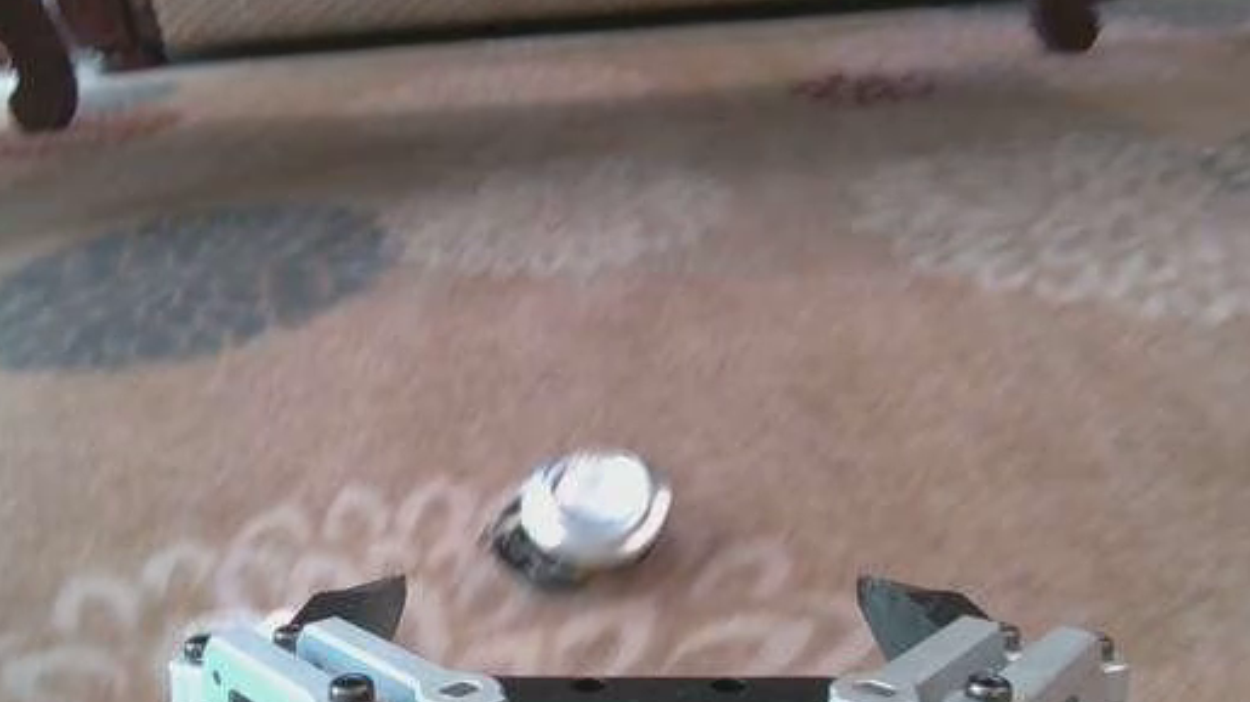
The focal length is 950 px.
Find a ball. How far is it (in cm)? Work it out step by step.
Pixel: (586, 511)
Edges: (531, 582), (637, 455)
Size in pixels = √((637 − 531)² + (582 − 455)²) = 165 px
Real size ≈ 7.6 cm
Depth = focal length × real size / size in pixels = 950 × 7.6 / 165 = 43.8 cm
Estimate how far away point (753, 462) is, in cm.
51.3
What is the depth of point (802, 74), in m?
1.357
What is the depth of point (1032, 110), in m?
1.095
